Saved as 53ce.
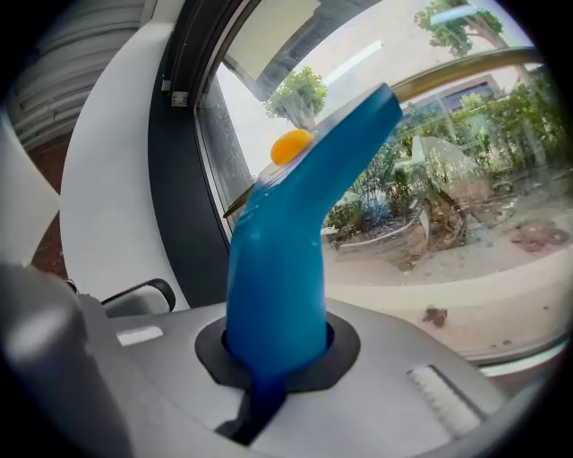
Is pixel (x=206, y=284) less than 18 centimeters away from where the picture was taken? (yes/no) No.
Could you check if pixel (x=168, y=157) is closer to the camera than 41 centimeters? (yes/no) Yes.
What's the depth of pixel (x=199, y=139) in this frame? Close to 25.5 centimeters.
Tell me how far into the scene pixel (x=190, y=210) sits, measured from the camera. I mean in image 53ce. 22.9 centimeters from the camera.
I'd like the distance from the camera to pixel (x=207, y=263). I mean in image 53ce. Around 23.2 centimeters.
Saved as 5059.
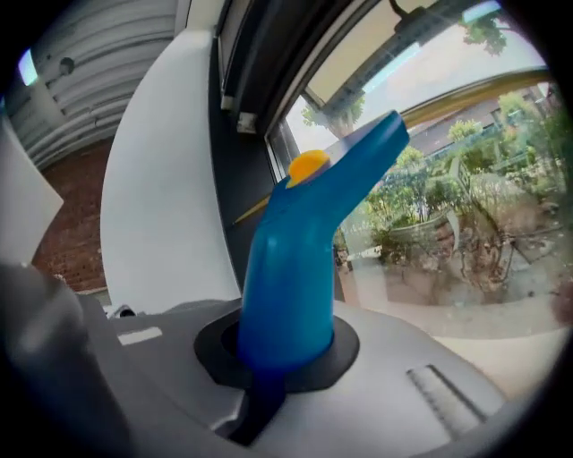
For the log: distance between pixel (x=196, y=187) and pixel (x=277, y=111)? It comes to 20.8 centimeters.
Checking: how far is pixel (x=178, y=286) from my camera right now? Roughly 18.2 centimeters.
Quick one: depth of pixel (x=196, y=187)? Maybe 22.5 centimeters.
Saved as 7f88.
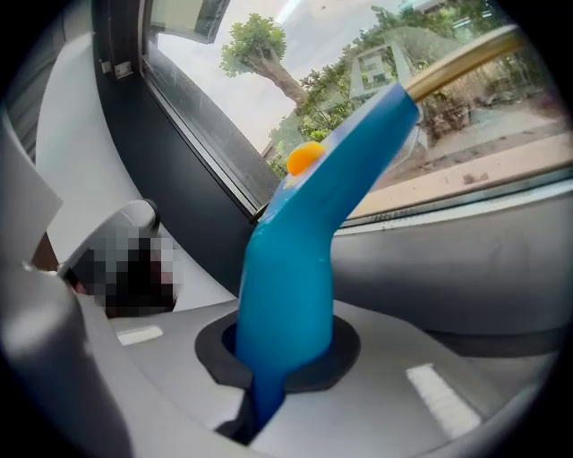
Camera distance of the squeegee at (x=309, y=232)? 5.2 centimeters.
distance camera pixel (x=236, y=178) About 22.6 centimeters from the camera.
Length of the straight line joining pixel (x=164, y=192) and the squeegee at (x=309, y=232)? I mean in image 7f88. Straight line: 23.9 centimeters.
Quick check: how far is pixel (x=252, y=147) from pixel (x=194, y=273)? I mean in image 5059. roughly 26.5 centimeters
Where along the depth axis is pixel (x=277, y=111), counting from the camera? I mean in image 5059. Estimated at 20.7 centimeters.
